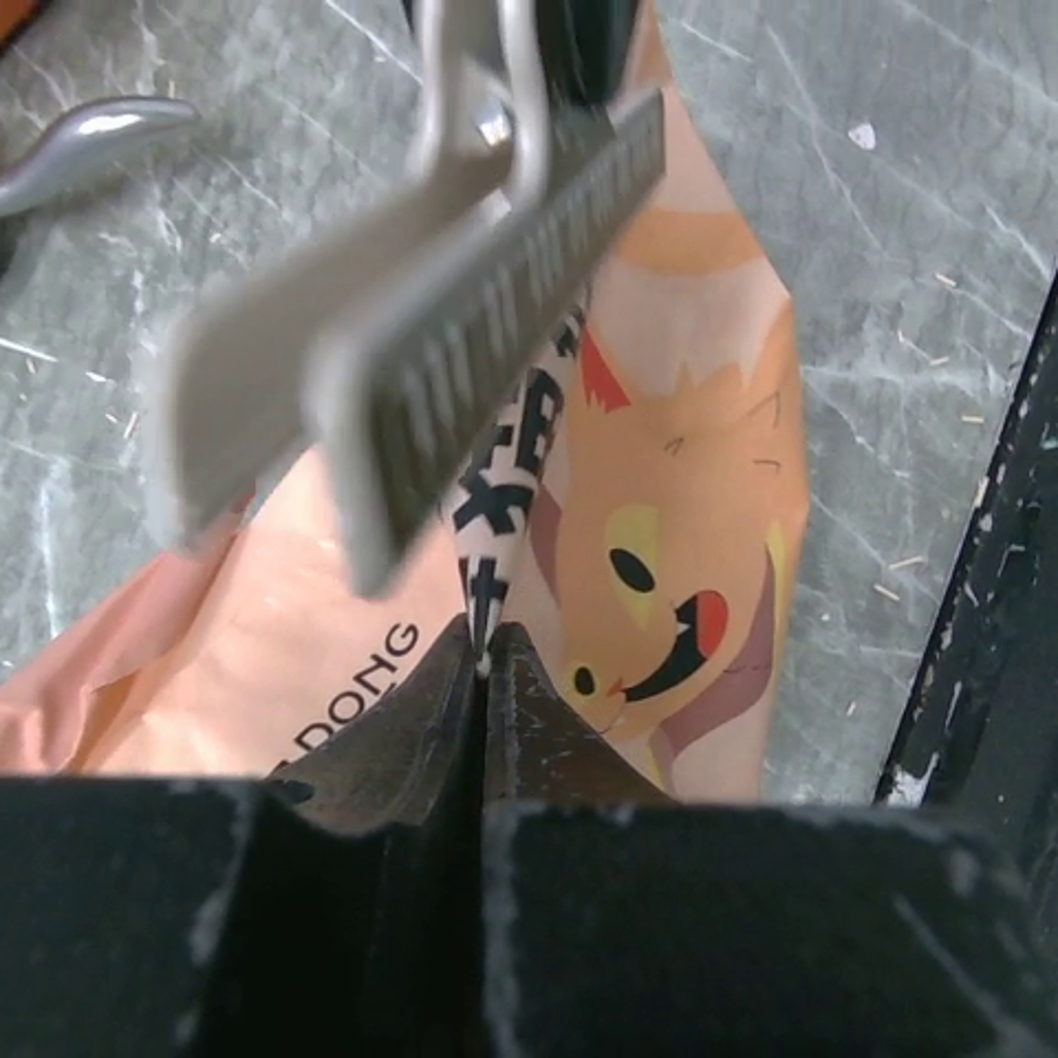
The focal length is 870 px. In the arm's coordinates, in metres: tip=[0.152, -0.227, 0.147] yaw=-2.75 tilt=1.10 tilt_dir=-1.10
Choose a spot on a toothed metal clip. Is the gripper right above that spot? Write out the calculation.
Toothed metal clip: at (466, 289)
Going straight down, the gripper lands at: (491, 637)
Error right in the image ≈ 0.014 m (as if seen from straight overhead; perspective puts the point's pixel left of the landing spot)
Error up in the image ≈ 0.023 m
Image right, in the arm's axes = (cos(yaw), sin(yaw)) = (cos(-2.75), sin(-2.75)) = (-0.924, -0.382)
Image up, in the arm's axes = (-sin(yaw), cos(yaw)) = (0.382, -0.924)
Move = error right × image right + error up × image up = 0.014 × (-0.924, -0.382) + 0.023 × (0.382, -0.924) = (-0.004, -0.027) m
New position = tip + move = (0.152, -0.227) + (-0.004, -0.027) = (0.148, -0.254) m
Length of the move = √((-0.004)² + (-0.027)²) = 0.027 m
Lined up (within 0.02 m)? 0.027 ≥ 0.02, so no
